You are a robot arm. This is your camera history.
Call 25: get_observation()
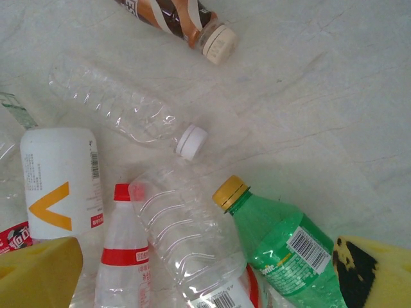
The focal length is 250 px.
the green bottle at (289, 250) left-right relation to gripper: Right.
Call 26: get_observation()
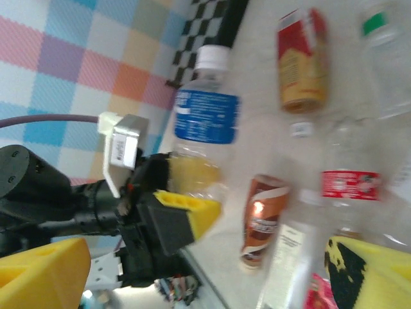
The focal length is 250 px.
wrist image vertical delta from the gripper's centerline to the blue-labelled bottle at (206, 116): 0.004 m up.
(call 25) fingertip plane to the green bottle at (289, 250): 0.064 m.
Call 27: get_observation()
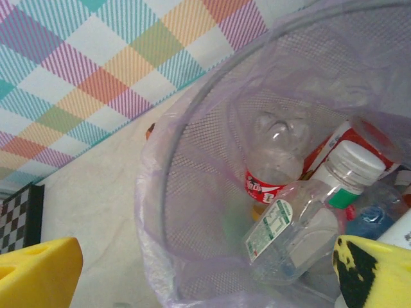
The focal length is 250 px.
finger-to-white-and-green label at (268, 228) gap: 0.168 m.
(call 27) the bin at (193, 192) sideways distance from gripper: 0.010 m left.
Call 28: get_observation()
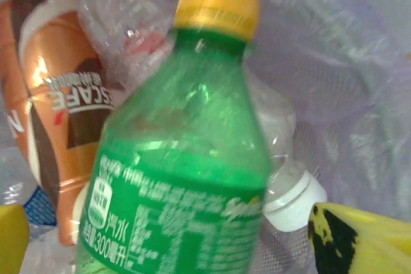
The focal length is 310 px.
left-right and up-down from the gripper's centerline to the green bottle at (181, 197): 0.004 m right, 0.006 m up.
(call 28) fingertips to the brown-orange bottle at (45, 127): 0.086 m.
